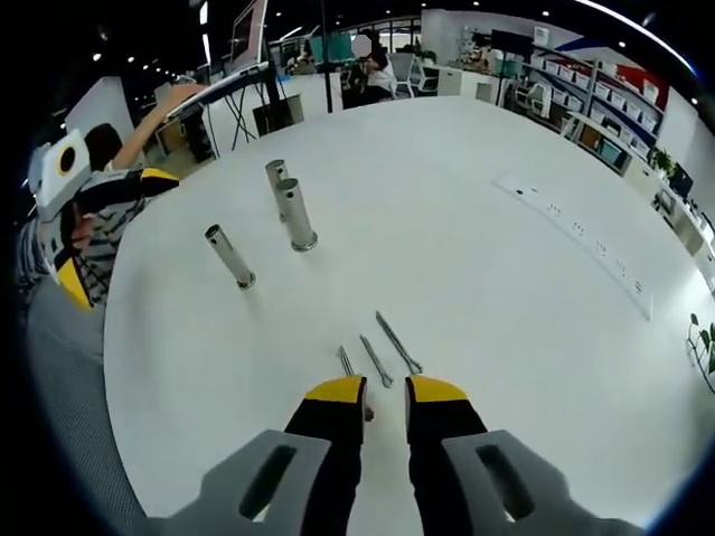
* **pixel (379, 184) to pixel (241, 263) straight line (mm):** 188
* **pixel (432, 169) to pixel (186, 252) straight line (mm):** 343
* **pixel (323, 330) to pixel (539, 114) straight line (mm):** 4716
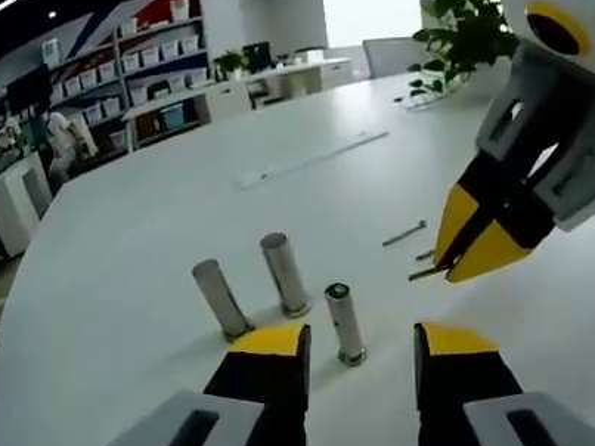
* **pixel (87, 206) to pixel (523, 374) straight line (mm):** 726
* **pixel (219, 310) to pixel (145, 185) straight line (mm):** 469
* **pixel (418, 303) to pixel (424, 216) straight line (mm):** 122
